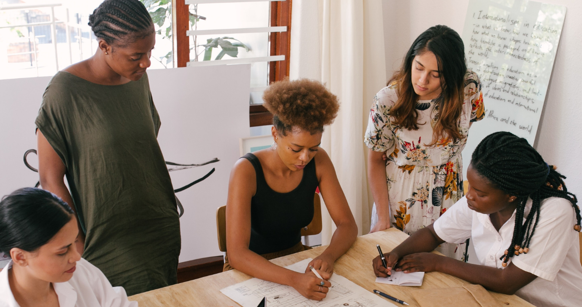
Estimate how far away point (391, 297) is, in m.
1.364
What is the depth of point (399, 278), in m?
1.480
